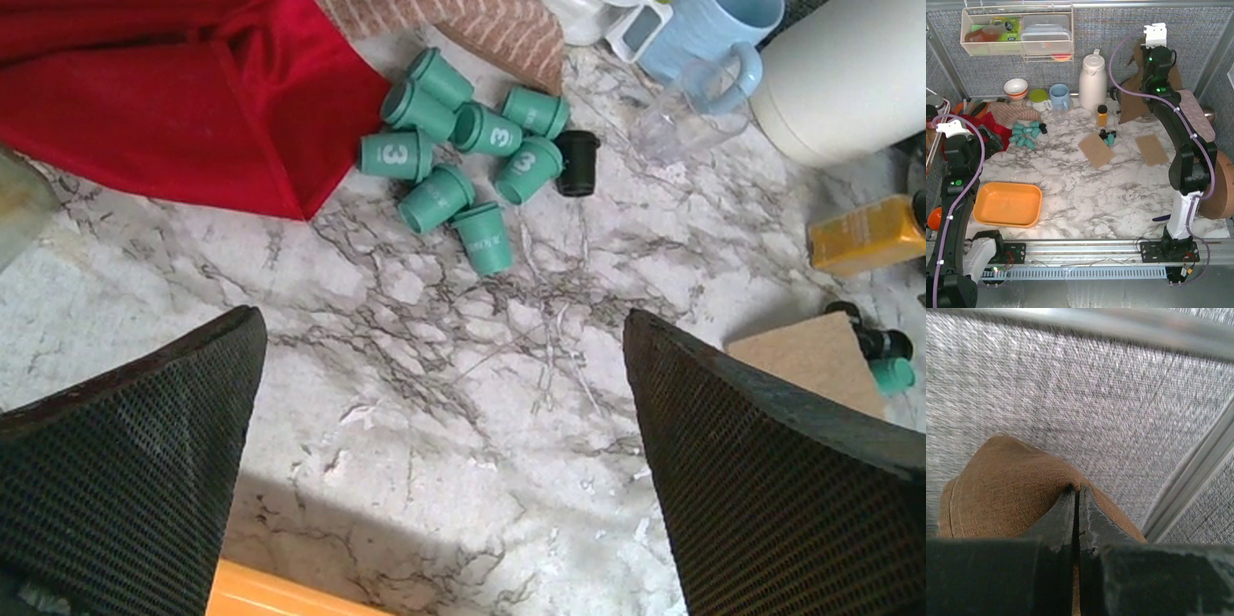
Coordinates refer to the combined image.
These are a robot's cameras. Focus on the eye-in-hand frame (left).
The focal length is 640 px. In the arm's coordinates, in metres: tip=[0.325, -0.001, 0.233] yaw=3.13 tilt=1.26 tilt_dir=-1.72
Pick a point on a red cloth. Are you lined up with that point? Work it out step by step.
Red cloth: at (122, 13)
Spot straight below the gripper: (273, 409)
Offset right in the picture ≈ -0.108 m
Offset up in the picture ≈ 0.209 m
Picture right, in the arm's axes = (cos(yaw), sin(yaw)) = (cos(3.13), sin(3.13)) = (-1.000, 0.012)
Picture up, in the arm's axes = (-sin(yaw), cos(yaw)) = (-0.012, -1.000)
Move = offset right · picture right + offset up · picture up = -0.108 · (-1.000, 0.012) + 0.209 · (-0.012, -1.000) = (0.105, -0.210) m
New position = tip + move = (0.325, -0.001) + (0.105, -0.210) = (0.430, -0.211) m
Distance to move = √(0.105² + (-0.210)²) = 0.235 m
Lined up (within 0.02 m)? 0.235 ≥ 0.02, so no
